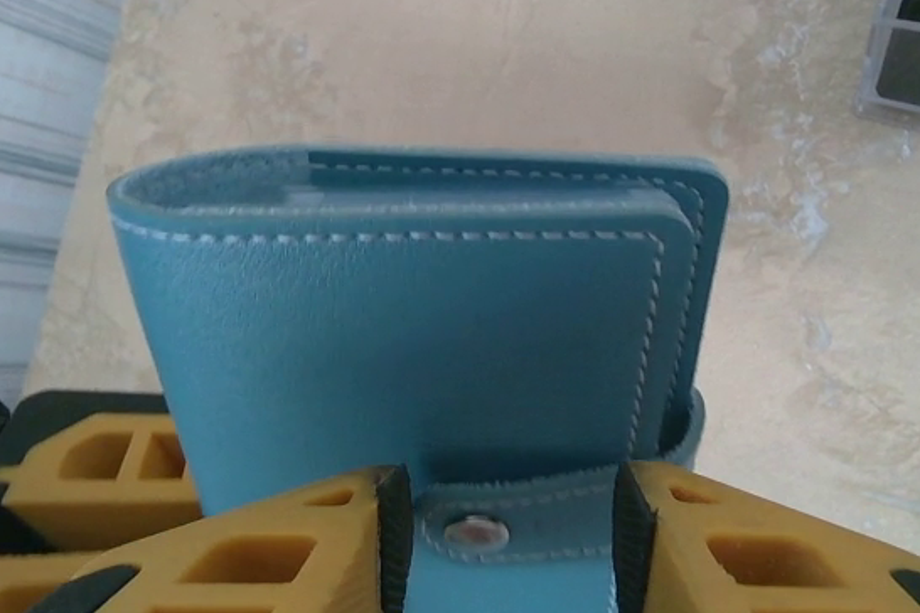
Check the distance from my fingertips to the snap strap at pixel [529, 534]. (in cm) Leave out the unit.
1

